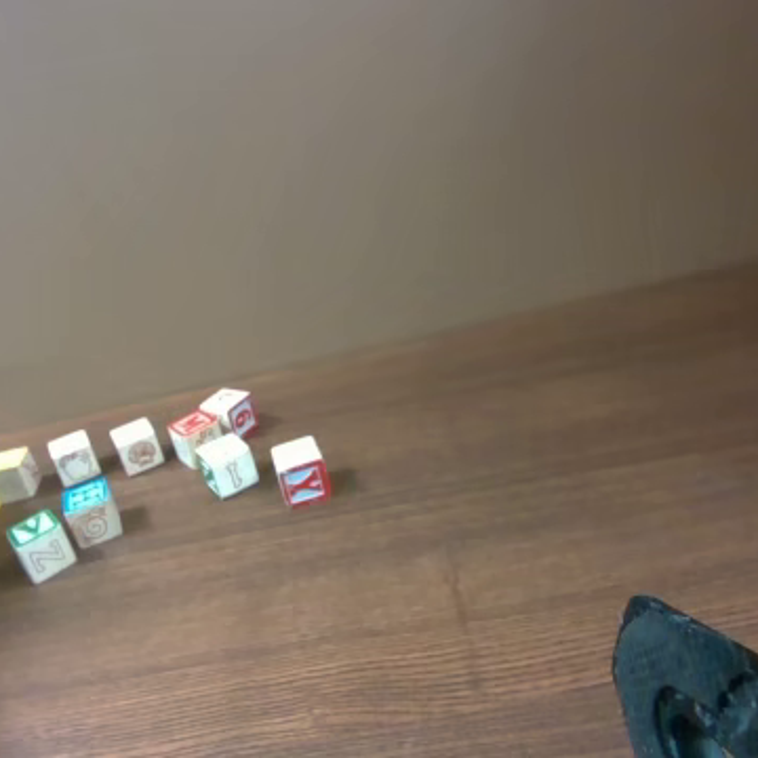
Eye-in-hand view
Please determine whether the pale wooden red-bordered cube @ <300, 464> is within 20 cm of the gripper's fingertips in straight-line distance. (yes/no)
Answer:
No.
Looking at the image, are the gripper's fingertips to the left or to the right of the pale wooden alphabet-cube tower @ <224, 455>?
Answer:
right
